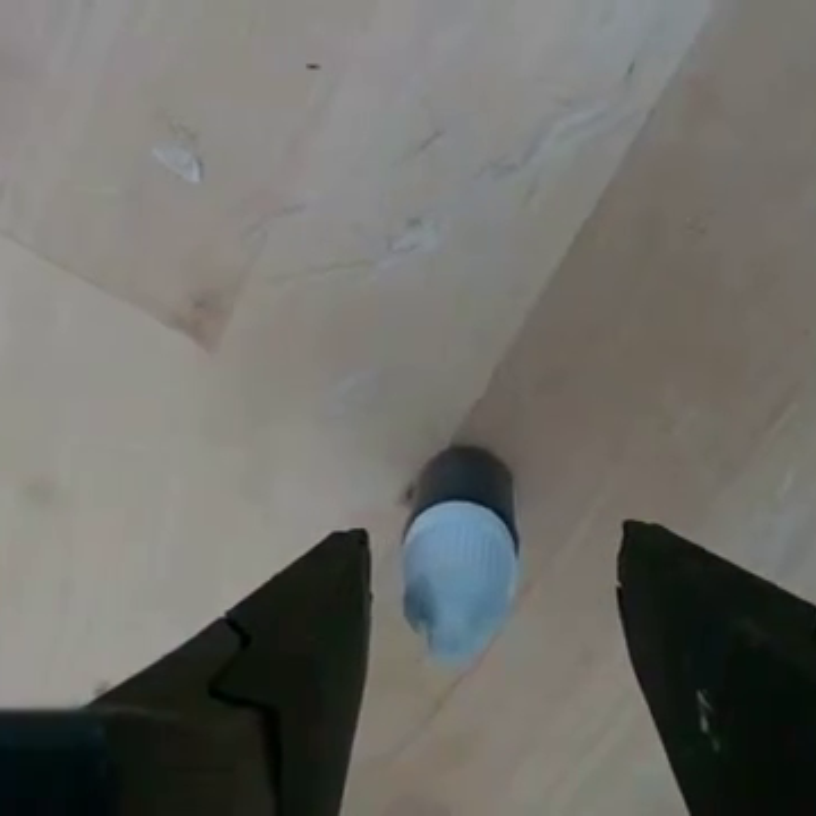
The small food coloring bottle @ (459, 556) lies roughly 0.4in from the fingertips.
